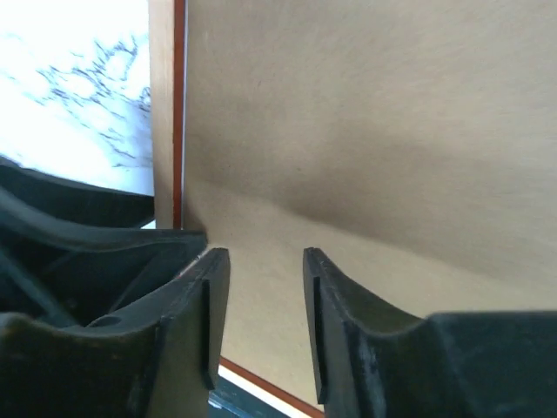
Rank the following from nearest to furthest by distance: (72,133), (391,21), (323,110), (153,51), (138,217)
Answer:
(391,21) < (323,110) < (153,51) < (138,217) < (72,133)

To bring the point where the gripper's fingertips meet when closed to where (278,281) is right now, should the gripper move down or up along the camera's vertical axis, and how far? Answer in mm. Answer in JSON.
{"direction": "down", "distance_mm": 23}

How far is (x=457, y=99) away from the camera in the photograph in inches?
4.79

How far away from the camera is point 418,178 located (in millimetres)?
141

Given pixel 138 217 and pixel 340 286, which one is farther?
pixel 138 217

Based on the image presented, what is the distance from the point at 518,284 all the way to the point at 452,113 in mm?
80

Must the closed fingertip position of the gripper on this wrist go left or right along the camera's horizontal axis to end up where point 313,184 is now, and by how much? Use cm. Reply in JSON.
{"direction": "right", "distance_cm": 2.2}

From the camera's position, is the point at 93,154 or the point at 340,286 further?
the point at 93,154

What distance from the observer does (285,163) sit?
6.53 inches

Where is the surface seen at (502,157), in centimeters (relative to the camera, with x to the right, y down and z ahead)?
(8.2, -2.0, 12.4)

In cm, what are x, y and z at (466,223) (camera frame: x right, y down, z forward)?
(7.7, 0.5, 14.1)

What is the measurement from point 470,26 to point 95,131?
0.715ft

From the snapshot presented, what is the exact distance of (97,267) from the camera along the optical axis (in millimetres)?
148

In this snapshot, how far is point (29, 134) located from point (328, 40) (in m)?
0.25

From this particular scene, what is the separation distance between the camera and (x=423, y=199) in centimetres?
14.4

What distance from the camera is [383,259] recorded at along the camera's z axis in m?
0.17

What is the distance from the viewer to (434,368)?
0.03 m

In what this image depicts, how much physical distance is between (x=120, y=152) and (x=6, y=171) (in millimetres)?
76

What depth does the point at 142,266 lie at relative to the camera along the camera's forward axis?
0.17m

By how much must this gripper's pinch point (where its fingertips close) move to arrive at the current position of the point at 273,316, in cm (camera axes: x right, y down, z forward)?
(0.1, 4.9, 7.4)

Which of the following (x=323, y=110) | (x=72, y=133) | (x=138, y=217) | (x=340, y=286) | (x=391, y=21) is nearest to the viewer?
(x=340, y=286)

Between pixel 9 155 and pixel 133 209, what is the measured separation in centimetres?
16.5

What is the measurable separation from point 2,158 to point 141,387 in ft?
0.52

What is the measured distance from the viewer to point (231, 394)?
320 millimetres

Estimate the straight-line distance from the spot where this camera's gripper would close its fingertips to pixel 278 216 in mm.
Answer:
38

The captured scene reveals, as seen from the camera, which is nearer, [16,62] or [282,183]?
[282,183]

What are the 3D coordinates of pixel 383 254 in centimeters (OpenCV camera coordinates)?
(5.0, 2.1, 16.5)
